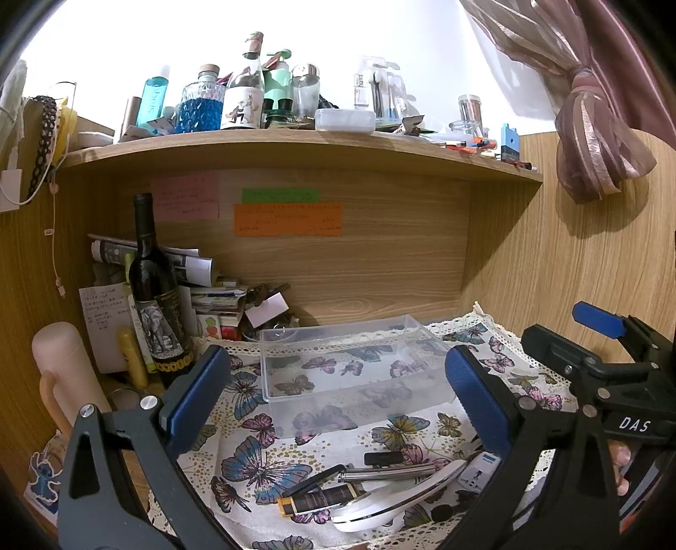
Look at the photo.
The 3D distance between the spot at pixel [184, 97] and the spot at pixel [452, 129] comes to 43.9 cm.
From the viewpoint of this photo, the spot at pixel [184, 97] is 22.9 cm away.
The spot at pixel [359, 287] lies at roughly 53.7 cm from the camera.
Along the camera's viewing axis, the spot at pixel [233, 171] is 41.5 cm out.
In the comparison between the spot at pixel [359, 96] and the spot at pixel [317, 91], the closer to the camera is the spot at pixel [317, 91].
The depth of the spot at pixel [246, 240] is 45.9 cm.
